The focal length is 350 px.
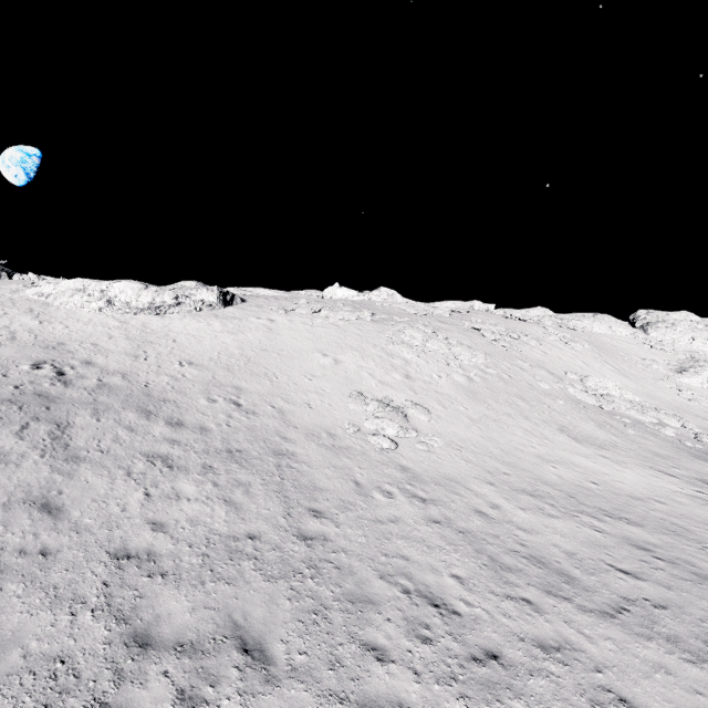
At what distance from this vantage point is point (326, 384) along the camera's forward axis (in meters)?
20.0

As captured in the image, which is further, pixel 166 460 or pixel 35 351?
pixel 35 351

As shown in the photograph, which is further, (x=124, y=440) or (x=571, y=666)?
(x=124, y=440)

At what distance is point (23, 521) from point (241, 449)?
5.95 m

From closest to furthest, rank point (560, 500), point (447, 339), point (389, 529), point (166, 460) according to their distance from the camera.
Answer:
point (389, 529) → point (166, 460) → point (560, 500) → point (447, 339)

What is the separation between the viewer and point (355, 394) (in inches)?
749

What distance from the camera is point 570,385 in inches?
1060

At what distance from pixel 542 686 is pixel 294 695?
4.54 m

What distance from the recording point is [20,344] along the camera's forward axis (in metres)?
17.7

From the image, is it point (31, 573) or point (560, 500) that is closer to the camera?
point (31, 573)

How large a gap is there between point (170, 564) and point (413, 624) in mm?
5327

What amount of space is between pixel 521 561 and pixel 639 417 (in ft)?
70.7

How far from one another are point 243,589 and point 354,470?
6.06 meters

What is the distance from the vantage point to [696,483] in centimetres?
1723

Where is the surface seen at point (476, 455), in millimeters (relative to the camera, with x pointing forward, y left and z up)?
(16078, -5552, -4597)

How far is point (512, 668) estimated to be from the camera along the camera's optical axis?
6.75 meters

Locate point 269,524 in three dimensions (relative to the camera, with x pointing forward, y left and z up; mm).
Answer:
(9516, 2275, -4594)

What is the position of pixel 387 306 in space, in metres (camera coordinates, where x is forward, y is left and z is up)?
(40.47, -3.86, 5.37)

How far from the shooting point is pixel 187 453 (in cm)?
1195

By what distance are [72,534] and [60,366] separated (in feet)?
37.5

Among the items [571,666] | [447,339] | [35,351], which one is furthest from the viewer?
[447,339]

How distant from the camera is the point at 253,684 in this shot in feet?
18.7

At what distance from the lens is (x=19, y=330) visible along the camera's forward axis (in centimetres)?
1988
